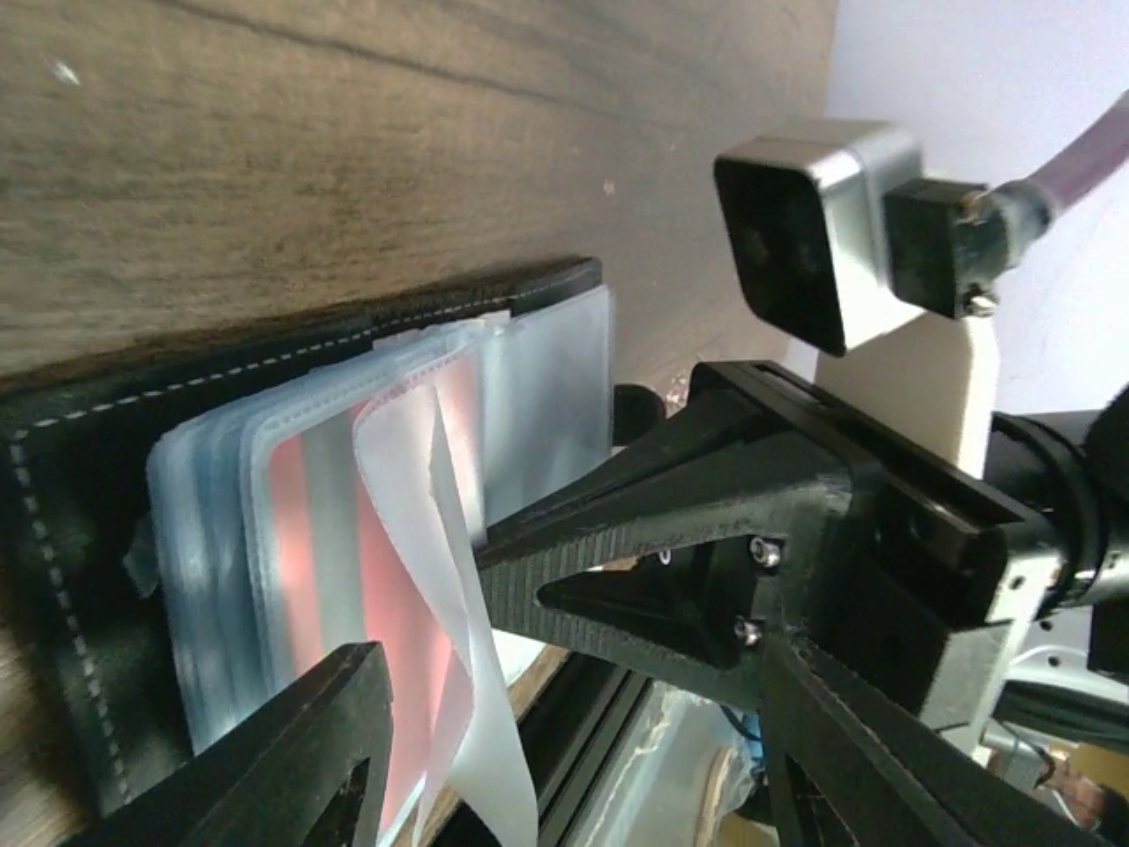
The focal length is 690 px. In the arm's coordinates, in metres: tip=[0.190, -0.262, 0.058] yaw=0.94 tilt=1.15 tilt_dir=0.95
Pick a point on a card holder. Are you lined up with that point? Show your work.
Card holder: at (80, 436)
Going straight down, the gripper lands at: (362, 612)
Offset right in the image ≈ -0.025 m
Offset up in the image ≈ 0.039 m
Image right, in the arm's axes = (cos(yaw), sin(yaw)) = (cos(0.94), sin(0.94)) = (0.590, 0.808)
Image up, in the arm's axes = (-sin(yaw), cos(yaw)) = (-0.808, 0.590)
Move = offset right * image right + offset up * image up = -0.025 * (0.590, 0.808) + 0.039 * (-0.808, 0.590) = (-0.046, 0.003) m
New position = tip + move = (0.190, -0.262) + (-0.046, 0.003) = (0.144, -0.259) m
Length of the move = sqrt((-0.046)^2 + 0.003^2) = 0.046 m
Lined up (within 0.02 m)? 0.046 >= 0.02, so no
